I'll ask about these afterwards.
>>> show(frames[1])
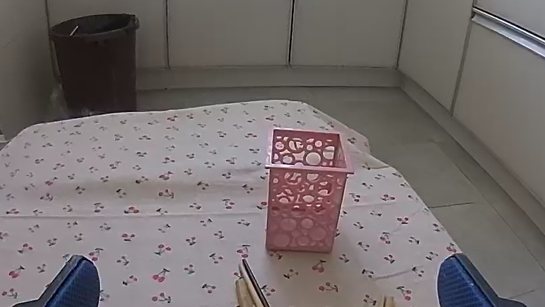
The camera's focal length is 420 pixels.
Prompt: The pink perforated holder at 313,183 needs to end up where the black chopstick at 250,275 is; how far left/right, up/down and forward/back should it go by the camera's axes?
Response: 0.057 metres left; 0.088 metres down; 0.010 metres forward

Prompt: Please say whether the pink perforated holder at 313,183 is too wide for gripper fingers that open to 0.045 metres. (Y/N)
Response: Y

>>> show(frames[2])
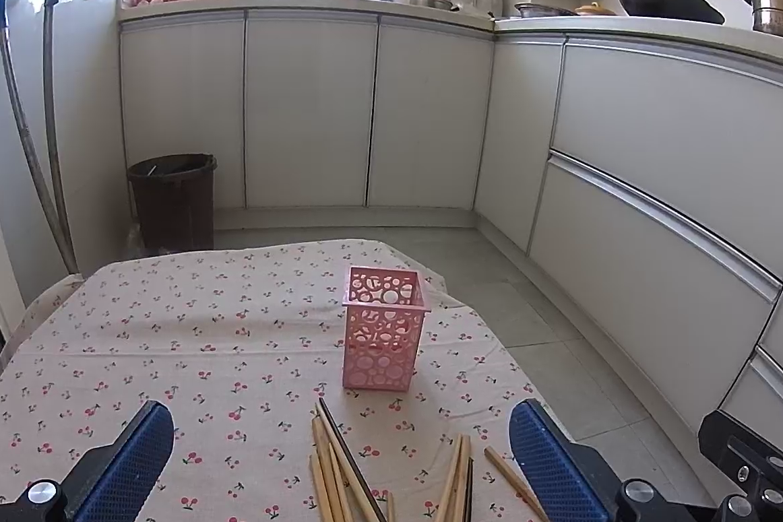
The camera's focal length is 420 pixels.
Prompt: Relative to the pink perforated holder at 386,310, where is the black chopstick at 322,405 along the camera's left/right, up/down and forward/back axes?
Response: 0.056 metres left; 0.092 metres down; 0.028 metres forward

